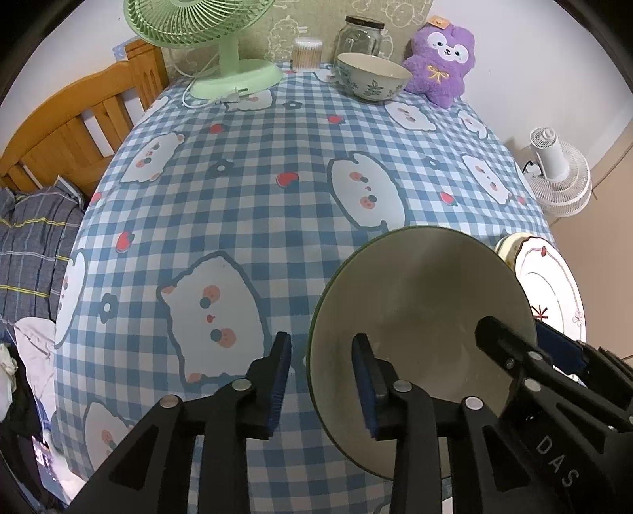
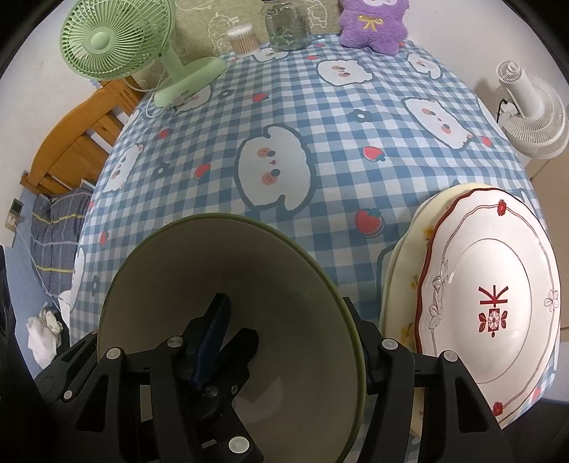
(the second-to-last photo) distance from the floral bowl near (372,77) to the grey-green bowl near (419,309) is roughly 32.3 centimetres
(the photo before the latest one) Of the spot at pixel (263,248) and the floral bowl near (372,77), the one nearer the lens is the spot at pixel (263,248).
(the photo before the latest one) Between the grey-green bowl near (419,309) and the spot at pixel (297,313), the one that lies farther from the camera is the spot at pixel (297,313).
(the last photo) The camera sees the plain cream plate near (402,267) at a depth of 11.7 centimetres.
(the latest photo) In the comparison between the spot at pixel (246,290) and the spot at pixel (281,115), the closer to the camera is the spot at pixel (246,290).
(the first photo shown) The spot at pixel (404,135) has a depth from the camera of 29.4 centimetres.
